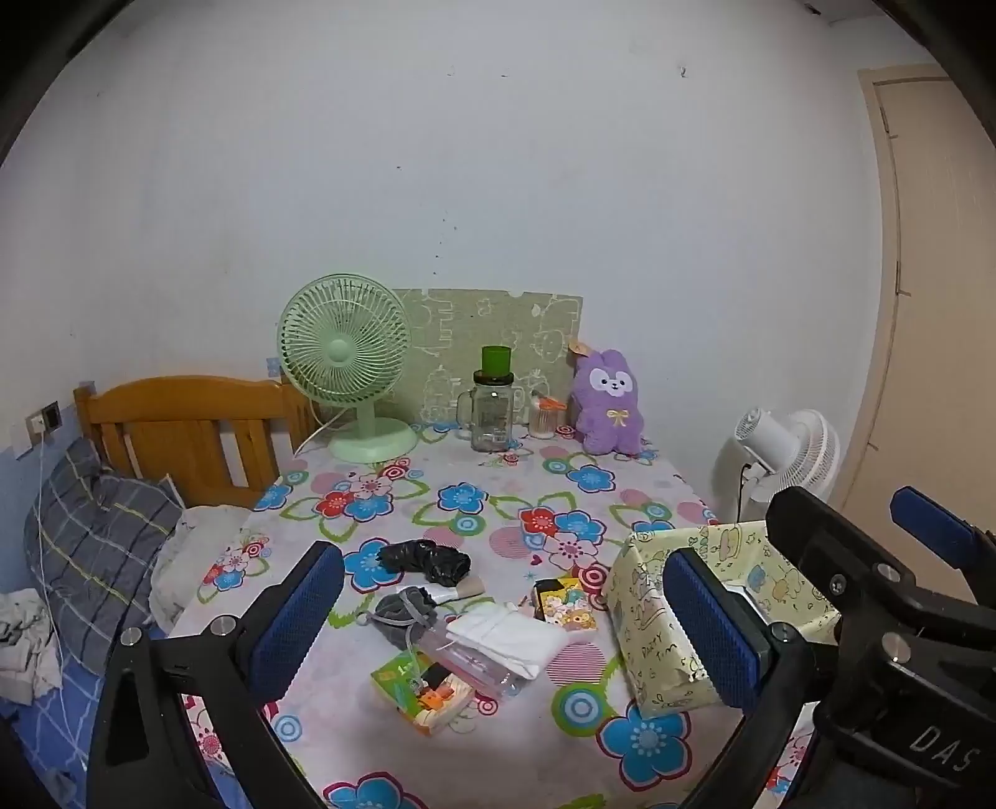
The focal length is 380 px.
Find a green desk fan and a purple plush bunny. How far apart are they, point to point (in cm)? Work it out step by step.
Green desk fan: at (349, 368), depth: about 53.1 cm
Purple plush bunny: at (607, 402), depth: about 70.3 cm
Gap across the image: about 42.7 cm
Depth gap = 70.3 - 53.1 = 17.2 cm
Straight-line distance = sqrt(gap across the image^2 + depth gap^2) = sqrt(42.7^2 + 17.2^2) = 46.0 cm
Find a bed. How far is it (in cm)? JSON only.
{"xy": [197, 404], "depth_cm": 70.2}
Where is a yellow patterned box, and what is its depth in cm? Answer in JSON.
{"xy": [654, 629], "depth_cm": 24.6}
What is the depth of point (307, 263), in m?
0.65
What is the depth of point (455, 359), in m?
0.77
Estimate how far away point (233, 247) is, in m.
0.61
